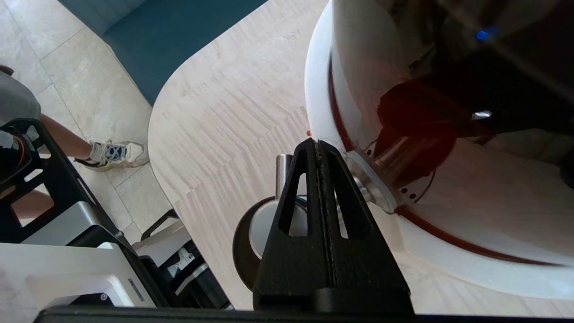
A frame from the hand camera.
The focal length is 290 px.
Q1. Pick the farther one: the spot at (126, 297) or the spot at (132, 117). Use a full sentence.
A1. In terms of distance to the camera, between the spot at (126, 297) and the spot at (132, 117) the larger belongs to the spot at (132, 117).

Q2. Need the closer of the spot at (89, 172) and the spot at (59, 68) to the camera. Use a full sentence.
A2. Depth-wise, of the spot at (89, 172) and the spot at (59, 68), the nearer is the spot at (89, 172).

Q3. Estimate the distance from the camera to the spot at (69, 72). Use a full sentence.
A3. In camera coordinates, the spot at (69, 72) has a depth of 1.46 meters.

